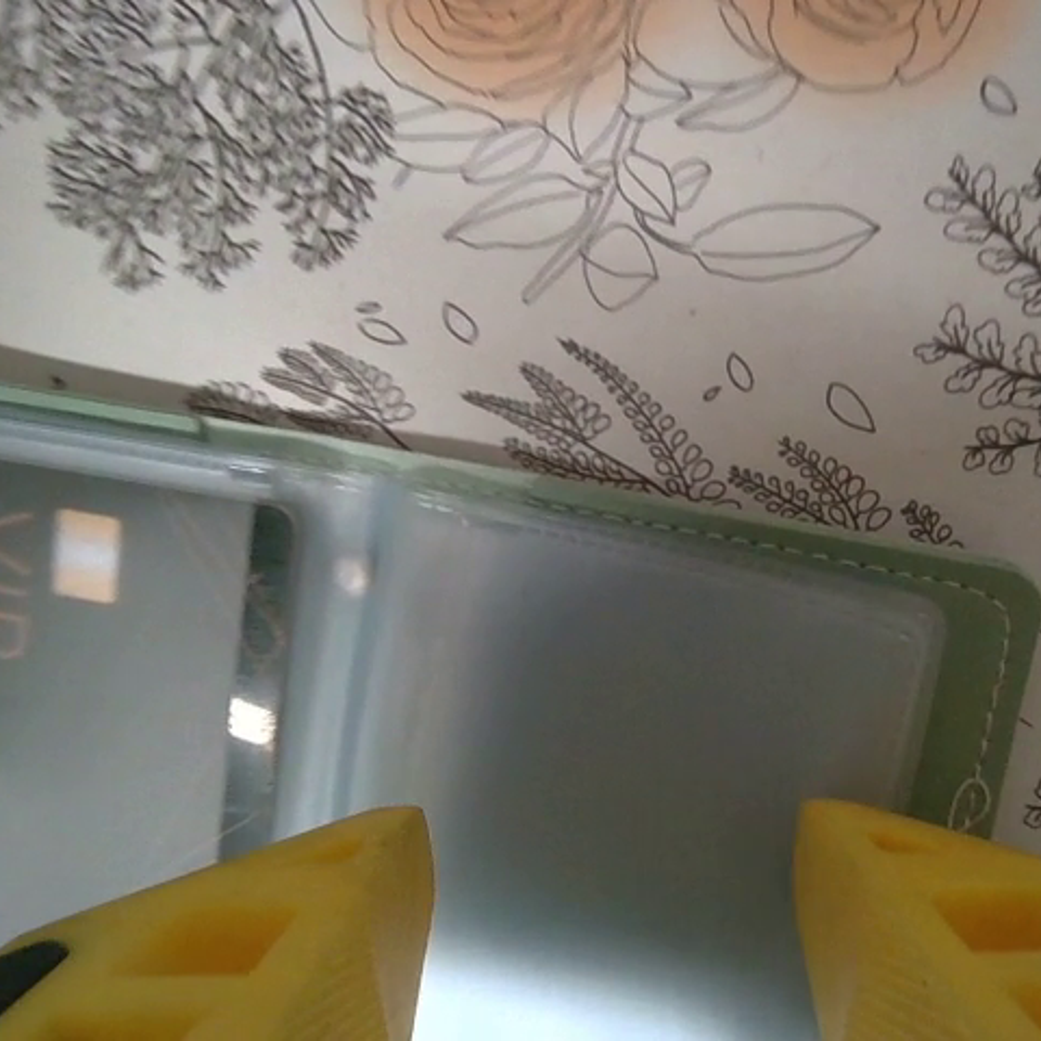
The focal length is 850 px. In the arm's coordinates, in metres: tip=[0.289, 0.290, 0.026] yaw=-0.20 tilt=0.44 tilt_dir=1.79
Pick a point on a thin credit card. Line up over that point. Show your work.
Thin credit card: pixel (98, 619)
Where the gripper would land: (622, 820)
Gap right in the picture ≈ -0.065 m
Gap up in the picture ≈ 0.024 m
Picture right, in the arm's axes = (cos(yaw), sin(yaw)) = (cos(-0.20), sin(-0.20)) = (0.980, -0.199)
Picture up, in the arm's axes = (-sin(yaw), cos(yaw)) = (0.199, 0.980)
Move = gap right * picture right + gap up * picture up = -0.065 * (0.980, -0.199) + 0.024 * (0.199, 0.980) = (-0.059, 0.036) m
Goal = tip + move = (0.289, 0.290) + (-0.059, 0.036) = (0.230, 0.326) m
Length of the move = sqrt((-0.059)^2 + 0.036^2) = 0.069 m
Lined up before the move (within 0.02 m)? 0.069 >= 0.02, so no
